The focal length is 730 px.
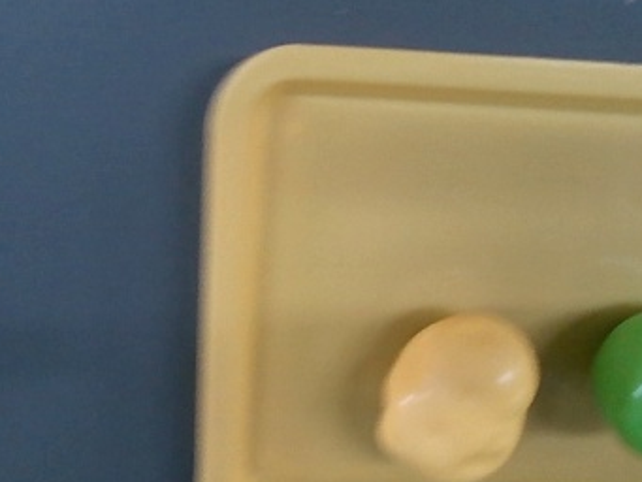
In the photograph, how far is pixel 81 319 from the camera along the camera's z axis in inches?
14.57

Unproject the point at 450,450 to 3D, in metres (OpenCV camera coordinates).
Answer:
(0.063, 0.102, 0.356)

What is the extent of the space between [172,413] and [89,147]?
0.15 metres

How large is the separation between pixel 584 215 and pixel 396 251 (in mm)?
94

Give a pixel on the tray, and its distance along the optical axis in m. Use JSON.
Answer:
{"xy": [279, 211], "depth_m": 0.358}

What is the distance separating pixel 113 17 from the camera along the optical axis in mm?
330

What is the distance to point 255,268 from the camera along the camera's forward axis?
36.1 centimetres

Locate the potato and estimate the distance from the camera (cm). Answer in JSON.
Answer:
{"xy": [462, 396], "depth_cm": 35.3}

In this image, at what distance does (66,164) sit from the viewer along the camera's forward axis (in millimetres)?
346

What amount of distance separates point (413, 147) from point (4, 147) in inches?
7.70

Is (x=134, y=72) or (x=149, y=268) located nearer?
(x=134, y=72)

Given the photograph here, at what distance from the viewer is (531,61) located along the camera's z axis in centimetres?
33.3

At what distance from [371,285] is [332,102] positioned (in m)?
0.09

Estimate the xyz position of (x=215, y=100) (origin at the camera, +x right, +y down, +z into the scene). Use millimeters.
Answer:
(-50, -65, 344)

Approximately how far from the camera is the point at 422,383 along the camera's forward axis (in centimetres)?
35.6

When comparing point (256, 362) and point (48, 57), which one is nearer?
point (48, 57)

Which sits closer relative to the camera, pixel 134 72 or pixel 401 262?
pixel 134 72

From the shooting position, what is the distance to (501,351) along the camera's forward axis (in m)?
0.35

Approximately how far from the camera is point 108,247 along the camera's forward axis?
1.181 feet
